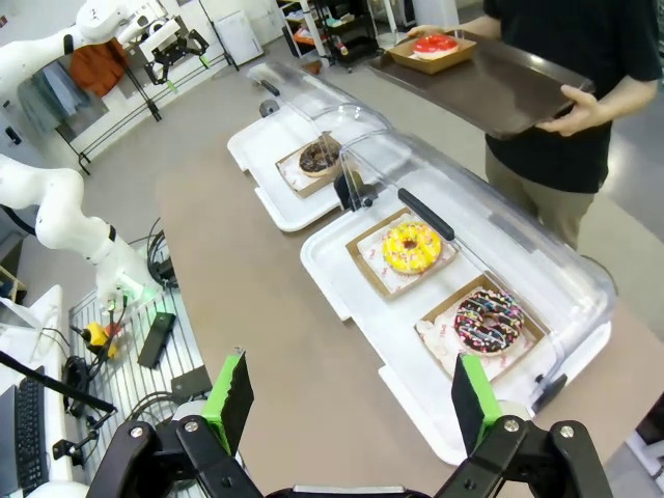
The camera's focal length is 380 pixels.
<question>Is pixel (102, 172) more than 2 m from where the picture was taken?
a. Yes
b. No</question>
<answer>a</answer>
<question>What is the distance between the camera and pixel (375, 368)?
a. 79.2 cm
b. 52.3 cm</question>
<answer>b</answer>
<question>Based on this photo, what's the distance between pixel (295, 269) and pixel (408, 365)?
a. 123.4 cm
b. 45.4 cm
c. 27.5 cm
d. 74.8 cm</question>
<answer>c</answer>
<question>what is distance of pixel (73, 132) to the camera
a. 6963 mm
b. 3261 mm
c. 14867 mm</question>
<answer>b</answer>
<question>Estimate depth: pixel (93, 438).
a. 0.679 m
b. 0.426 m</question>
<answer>a</answer>
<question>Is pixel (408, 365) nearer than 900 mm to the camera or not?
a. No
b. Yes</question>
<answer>b</answer>
